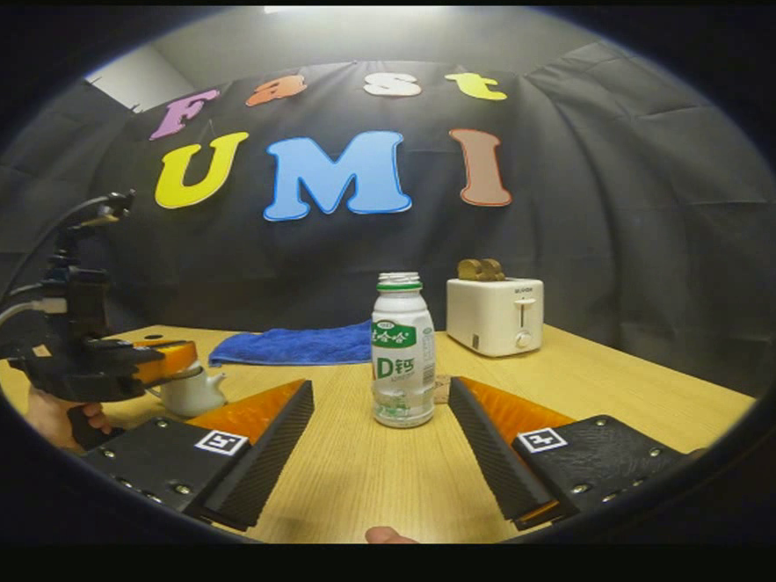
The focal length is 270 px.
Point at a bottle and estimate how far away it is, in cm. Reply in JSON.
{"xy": [402, 338], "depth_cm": 22.0}
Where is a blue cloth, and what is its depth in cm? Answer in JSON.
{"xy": [329, 346], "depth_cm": 46.7}
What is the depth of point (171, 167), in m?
0.557
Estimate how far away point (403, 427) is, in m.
0.242
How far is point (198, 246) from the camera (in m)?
0.612
